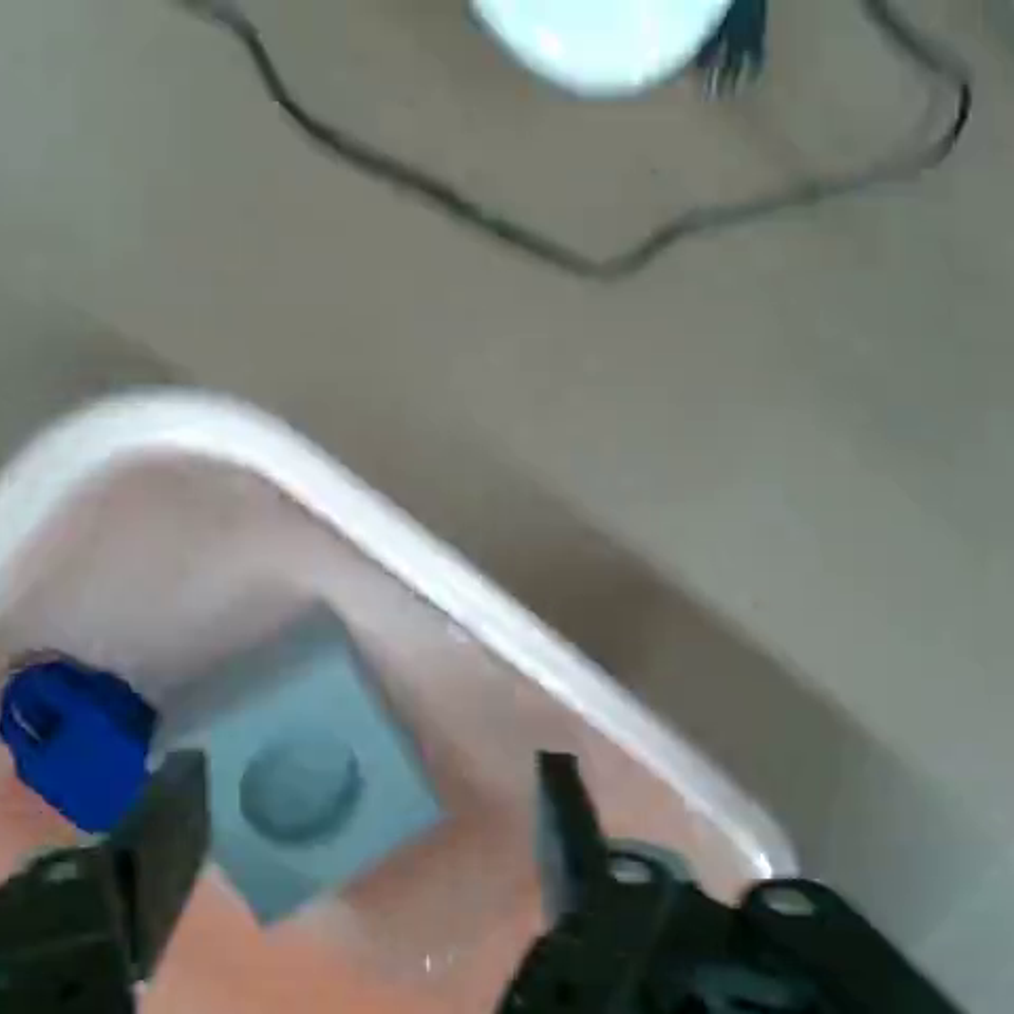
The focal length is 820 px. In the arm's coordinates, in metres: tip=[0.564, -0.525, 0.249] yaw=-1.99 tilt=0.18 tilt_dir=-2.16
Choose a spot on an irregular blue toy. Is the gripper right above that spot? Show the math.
Irregular blue toy: at (74, 740)
Going straight down, the gripper lands at: (322, 552)
Error right in the image ~ -0.107 m
Error up in the image ~ -0.070 m
Image right, in the arm's axes = (cos(yaw), sin(yaw)) = (cos(-1.99), sin(-1.99)) = (-0.407, -0.913)
Image up, in the arm's axes = (-sin(yaw), cos(yaw)) = (0.913, -0.407)
Move = error right * image right + error up * image up = -0.107 * (-0.407, -0.913) + (-0.070) * (0.913, -0.407) = (-0.020, 0.126) m
Goal = tip + move = (0.564, -0.525) + (-0.020, 0.126) = (0.544, -0.399) m
Length of the move = sqrt((-0.020)**2 + 0.126**2) = 0.128 m
Lined up (within 0.02 m)? 0.128 >= 0.02, so no
